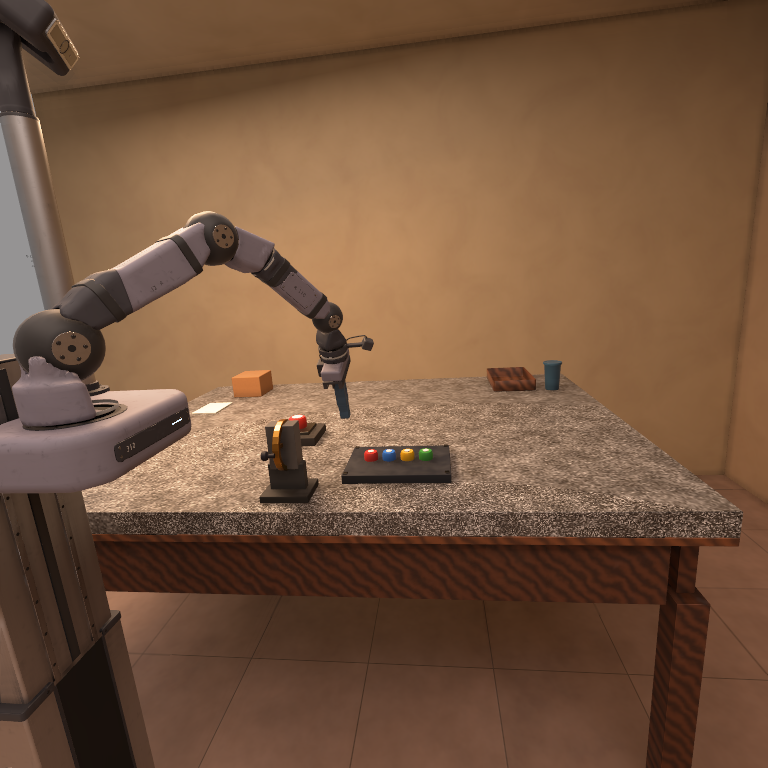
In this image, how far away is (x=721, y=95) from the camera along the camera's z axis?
2388mm

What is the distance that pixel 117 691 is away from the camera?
0.861 metres

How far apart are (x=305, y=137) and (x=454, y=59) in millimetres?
953

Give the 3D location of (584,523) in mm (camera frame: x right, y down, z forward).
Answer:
(426, 296, 938)

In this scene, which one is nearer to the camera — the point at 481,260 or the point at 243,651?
the point at 243,651

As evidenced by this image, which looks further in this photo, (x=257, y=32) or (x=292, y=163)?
(x=292, y=163)

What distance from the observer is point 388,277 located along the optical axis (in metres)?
2.811

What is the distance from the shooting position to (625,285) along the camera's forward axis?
266.3 centimetres

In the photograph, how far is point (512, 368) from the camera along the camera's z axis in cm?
216.7

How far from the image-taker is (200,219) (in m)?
0.748

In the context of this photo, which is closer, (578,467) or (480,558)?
(480,558)

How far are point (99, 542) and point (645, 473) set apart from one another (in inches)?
54.15

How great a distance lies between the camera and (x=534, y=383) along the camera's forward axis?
189.7cm

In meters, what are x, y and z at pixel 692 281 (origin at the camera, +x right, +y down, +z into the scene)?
(1.826, -0.607, 2.616)

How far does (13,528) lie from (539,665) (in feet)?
5.345

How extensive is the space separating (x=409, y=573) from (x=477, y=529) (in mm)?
204

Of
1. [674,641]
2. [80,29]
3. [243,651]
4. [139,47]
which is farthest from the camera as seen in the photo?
[139,47]

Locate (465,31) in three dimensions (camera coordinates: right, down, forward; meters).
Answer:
(0.446, -1.928, 2.417)

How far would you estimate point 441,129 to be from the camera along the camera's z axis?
2581mm

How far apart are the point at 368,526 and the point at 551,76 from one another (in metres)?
2.681

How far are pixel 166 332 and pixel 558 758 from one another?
10.028ft

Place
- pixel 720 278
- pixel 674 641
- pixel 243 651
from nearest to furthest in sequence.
pixel 674 641 < pixel 243 651 < pixel 720 278

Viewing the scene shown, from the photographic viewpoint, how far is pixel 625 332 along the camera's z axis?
2725 millimetres
